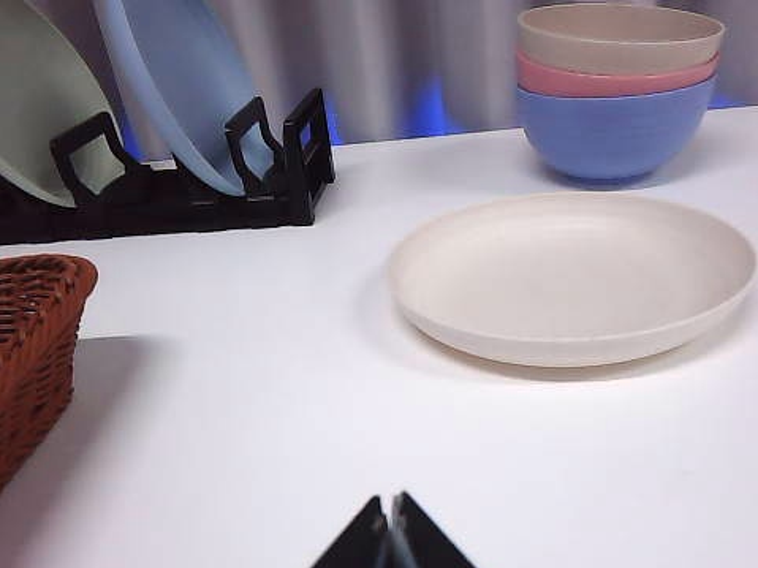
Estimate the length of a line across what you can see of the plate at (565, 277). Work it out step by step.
Real size ≈ 19.1 cm
Edge pixels: (391, 280), (752, 280)
Apparent size = 752 - 391 = 361 px
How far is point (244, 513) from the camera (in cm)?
29.9
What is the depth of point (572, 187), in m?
0.587
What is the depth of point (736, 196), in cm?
53.5
